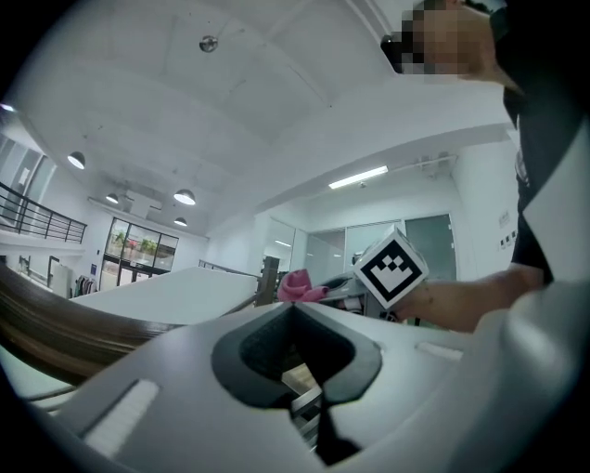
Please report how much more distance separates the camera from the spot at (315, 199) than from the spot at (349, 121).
263 centimeters.
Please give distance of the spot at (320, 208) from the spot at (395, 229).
368 centimeters.
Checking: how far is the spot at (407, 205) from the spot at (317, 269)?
238 centimeters.
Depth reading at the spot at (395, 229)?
14 centimeters.
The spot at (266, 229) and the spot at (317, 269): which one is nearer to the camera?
The spot at (266, 229).
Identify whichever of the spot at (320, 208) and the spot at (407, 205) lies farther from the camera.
The spot at (320, 208).
